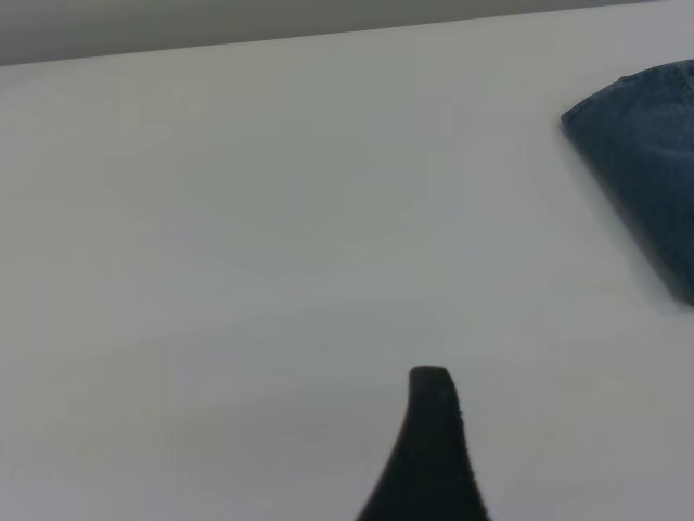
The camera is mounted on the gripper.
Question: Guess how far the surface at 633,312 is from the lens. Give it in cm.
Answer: approx. 50.9 cm

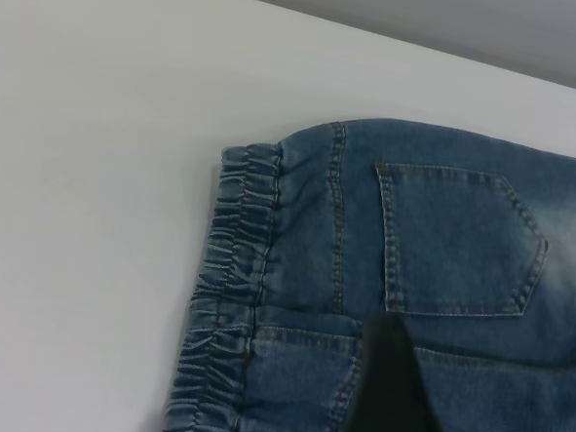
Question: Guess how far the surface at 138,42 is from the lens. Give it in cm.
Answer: approx. 46.4 cm

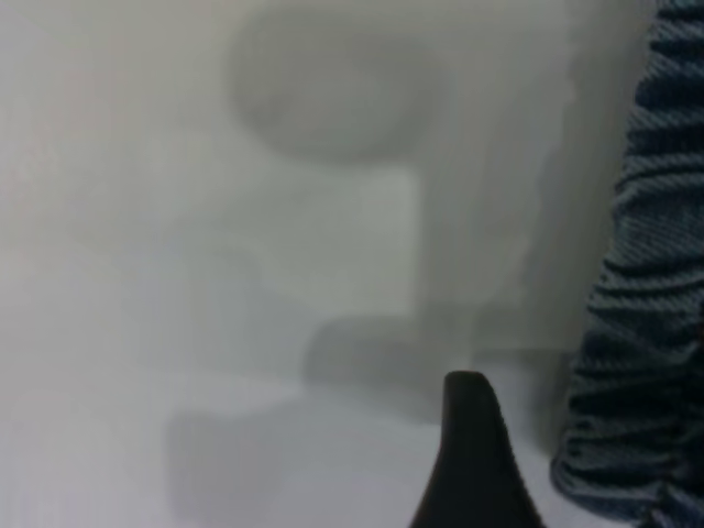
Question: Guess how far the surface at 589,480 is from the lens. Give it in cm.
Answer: approx. 11.6 cm

